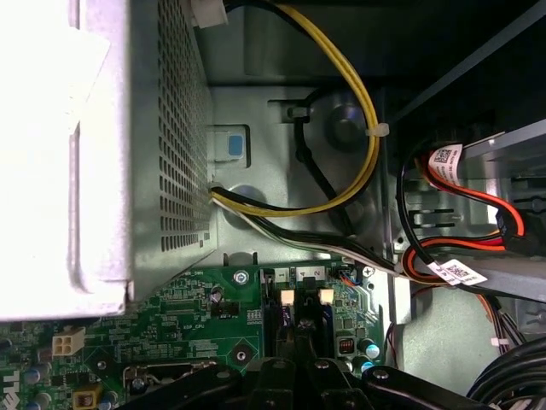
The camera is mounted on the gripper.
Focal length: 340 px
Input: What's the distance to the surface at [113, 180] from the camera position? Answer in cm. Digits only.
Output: 5.0
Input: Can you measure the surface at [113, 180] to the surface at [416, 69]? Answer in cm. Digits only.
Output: 18.6
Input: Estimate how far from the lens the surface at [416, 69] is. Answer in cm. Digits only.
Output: 18.6
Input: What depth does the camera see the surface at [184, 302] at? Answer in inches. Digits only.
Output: 7.4
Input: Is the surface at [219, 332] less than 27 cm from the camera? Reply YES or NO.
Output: YES
